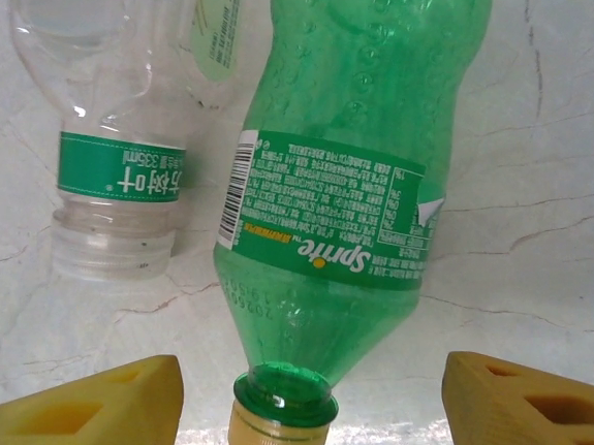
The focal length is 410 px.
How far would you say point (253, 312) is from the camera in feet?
0.33

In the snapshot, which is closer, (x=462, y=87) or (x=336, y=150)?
(x=336, y=150)

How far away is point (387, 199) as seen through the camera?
3.61 inches

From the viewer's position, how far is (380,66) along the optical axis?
9.5 cm

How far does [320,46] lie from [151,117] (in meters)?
0.06

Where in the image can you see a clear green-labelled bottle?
(115, 171)

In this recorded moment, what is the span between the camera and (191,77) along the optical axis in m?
0.13

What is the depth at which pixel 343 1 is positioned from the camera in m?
0.10

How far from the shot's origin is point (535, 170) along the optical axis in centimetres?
13.7

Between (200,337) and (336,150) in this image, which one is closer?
(336,150)

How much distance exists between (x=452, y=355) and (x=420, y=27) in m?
0.07

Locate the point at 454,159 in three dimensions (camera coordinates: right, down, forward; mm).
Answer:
(56, -22, 143)

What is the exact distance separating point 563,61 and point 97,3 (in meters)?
0.15

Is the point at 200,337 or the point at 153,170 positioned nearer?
the point at 153,170

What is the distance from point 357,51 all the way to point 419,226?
0.145 ft

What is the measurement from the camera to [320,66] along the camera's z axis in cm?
9.7

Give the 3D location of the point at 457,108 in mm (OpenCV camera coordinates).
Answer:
(57, -40, 143)

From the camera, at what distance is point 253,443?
0.11m

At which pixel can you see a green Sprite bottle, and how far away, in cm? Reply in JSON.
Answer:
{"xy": [341, 181], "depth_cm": 9.1}
